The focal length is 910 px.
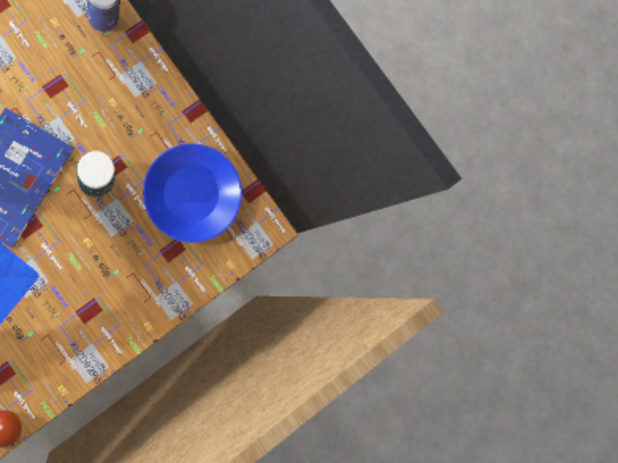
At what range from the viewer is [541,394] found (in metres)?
2.629

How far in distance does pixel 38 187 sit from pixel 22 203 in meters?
0.036

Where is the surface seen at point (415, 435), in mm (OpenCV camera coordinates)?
(281, 543, 2538)

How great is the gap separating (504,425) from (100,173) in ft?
5.323

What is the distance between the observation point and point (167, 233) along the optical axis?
4.835 feet

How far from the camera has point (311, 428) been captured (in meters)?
2.473

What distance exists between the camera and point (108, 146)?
58.42 inches

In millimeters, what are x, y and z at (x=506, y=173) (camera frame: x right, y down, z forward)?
(556, -167, 2653)

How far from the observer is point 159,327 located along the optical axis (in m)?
1.484

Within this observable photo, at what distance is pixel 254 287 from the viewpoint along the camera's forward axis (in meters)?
2.463

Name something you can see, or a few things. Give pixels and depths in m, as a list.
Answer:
- ball (2, 428): 1.364 m
- plate (192, 192): 1.508 m
- book (8, 178): 1.433 m
- jar (95, 173): 1.350 m

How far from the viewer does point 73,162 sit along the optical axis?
57.83 inches

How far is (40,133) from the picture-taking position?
144.9 centimetres
